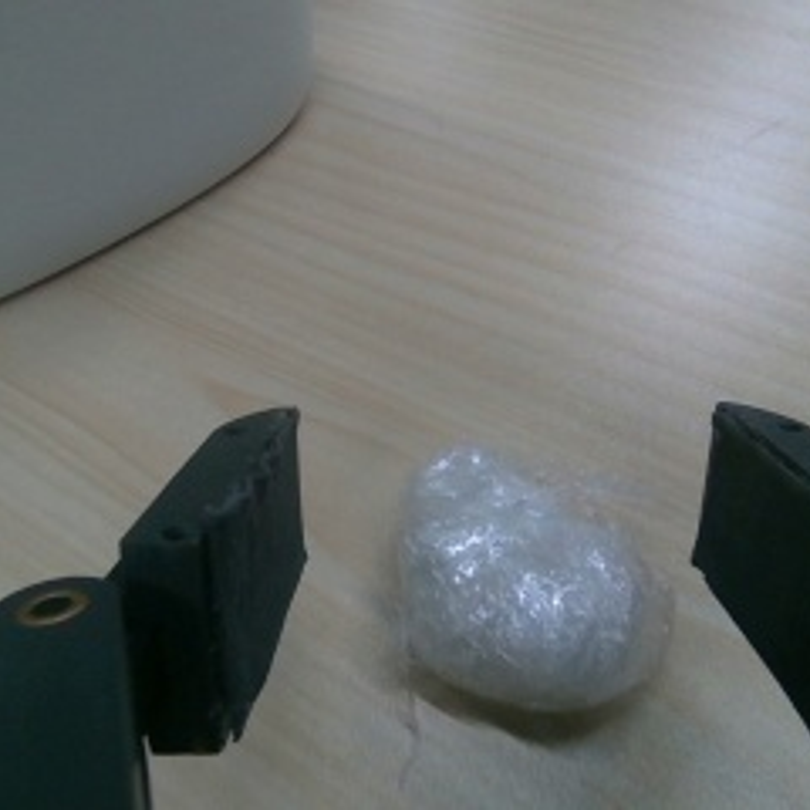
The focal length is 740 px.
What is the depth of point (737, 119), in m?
0.214
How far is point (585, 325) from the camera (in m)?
0.167
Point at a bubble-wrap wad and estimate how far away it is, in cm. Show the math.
Pixel: (534, 599)
Edge pixels: (401, 538), (662, 650)
Apparent span = √((662 − 401)² + (650 − 538)²) = 284 px
Real span ≈ 4.7 cm
Depth = focal length × real span / apparent span = 740 × 4.7 / 284 = 12.2 cm
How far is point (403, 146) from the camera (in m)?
0.205
